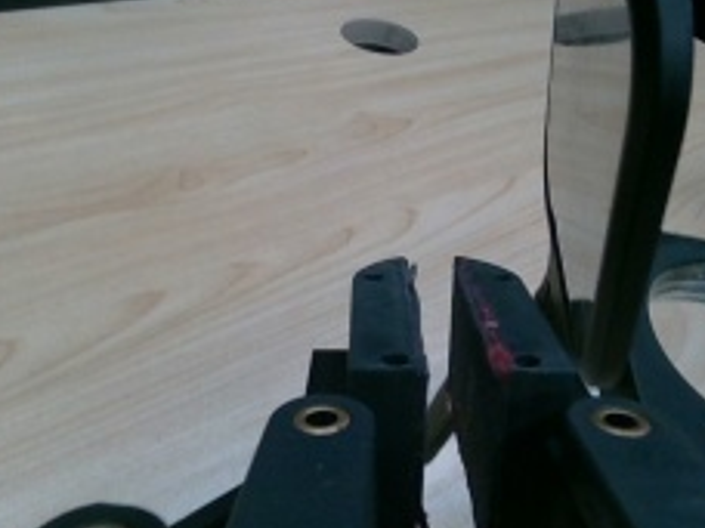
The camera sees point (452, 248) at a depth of 28 cm.
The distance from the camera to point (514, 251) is 29 cm.
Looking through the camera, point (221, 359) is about 22 cm away.
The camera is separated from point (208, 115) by 33 cm.
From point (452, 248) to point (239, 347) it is 10 cm.
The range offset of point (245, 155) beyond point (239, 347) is 8 cm.
